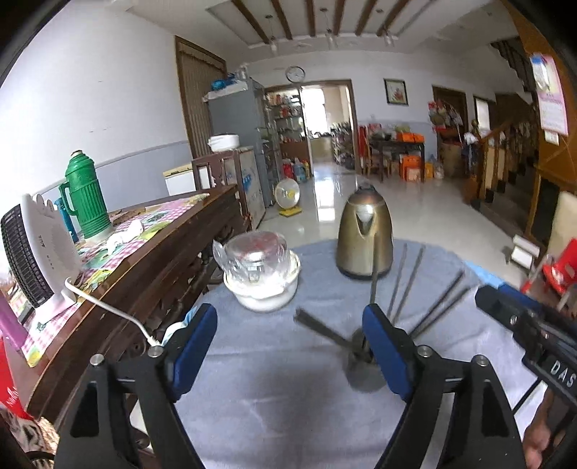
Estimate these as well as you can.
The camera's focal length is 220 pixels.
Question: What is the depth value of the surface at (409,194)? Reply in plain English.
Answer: Its depth is about 2.77 m.

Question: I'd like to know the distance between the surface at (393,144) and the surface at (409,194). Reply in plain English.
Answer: Somewhere around 1.17 m.

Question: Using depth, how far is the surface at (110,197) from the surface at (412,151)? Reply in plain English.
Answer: Around 4.46 m, point to point.

